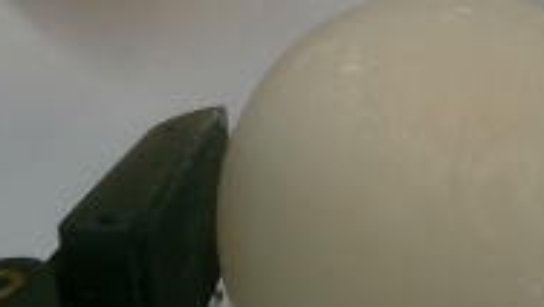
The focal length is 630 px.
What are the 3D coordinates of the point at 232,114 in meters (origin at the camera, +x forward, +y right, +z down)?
(0.176, -0.010, -0.011)

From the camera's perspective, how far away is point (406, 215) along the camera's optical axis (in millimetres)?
77

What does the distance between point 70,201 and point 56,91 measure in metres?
0.033

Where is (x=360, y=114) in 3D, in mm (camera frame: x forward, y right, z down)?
(80, 11, -5)

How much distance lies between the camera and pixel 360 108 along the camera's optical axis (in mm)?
80

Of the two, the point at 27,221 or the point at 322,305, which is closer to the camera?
the point at 322,305

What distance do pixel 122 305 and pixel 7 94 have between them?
14.6cm

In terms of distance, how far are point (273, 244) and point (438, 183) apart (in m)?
0.023

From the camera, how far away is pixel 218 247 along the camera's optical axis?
93 millimetres

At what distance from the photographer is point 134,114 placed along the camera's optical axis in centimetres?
18.5

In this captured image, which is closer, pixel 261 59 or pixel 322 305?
pixel 322 305

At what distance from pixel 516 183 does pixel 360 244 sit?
0.83 inches

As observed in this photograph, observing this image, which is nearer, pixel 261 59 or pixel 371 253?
pixel 371 253

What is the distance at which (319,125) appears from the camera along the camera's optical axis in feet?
0.270

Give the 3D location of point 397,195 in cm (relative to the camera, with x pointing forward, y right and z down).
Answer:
(7.8, 1.6, 0.5)

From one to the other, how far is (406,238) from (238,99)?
105mm

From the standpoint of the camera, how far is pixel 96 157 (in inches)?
7.31

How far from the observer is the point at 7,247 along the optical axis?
0.187 m

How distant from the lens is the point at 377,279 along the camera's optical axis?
0.079 meters

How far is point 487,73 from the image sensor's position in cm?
7.7

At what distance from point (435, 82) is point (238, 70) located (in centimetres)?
10.6
